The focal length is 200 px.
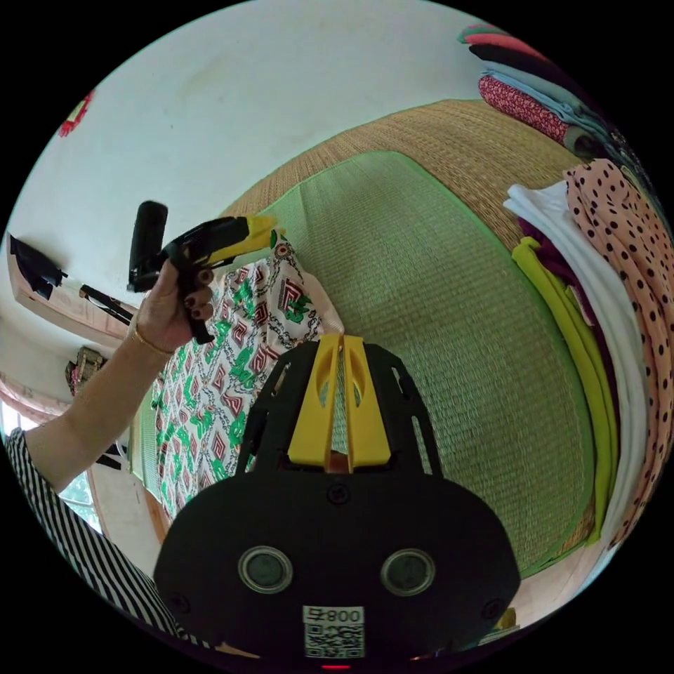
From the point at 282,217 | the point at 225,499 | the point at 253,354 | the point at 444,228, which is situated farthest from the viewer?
the point at 282,217

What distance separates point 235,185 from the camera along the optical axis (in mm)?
542

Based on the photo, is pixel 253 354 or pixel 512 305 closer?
pixel 512 305

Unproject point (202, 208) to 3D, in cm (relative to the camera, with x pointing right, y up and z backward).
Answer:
(-55.8, 55.3, -57.5)

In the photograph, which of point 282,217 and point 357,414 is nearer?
point 357,414

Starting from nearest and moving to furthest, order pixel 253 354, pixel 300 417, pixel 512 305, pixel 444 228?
pixel 300 417 < pixel 512 305 < pixel 444 228 < pixel 253 354

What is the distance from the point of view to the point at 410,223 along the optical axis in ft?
0.717

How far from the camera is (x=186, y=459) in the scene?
0.303m

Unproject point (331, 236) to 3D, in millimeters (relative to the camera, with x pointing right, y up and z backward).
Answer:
(-12, 161, -274)

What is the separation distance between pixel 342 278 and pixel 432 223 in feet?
0.447

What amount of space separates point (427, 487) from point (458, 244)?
23.4 cm

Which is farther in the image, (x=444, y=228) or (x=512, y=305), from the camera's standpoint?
(x=444, y=228)

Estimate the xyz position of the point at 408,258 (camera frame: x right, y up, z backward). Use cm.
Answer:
(7.9, 9.8, -20.7)

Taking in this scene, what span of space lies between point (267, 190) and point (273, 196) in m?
0.088

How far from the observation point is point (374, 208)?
25.3 centimetres

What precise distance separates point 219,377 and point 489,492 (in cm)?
39.4

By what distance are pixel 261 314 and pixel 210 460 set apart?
264mm

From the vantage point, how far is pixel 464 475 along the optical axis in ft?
0.411

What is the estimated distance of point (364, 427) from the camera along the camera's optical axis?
0.069m

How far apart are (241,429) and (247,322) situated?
0.162 metres

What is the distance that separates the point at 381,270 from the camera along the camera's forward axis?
21.9 centimetres

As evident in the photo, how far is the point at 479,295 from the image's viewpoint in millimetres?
162

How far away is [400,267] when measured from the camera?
0.209m
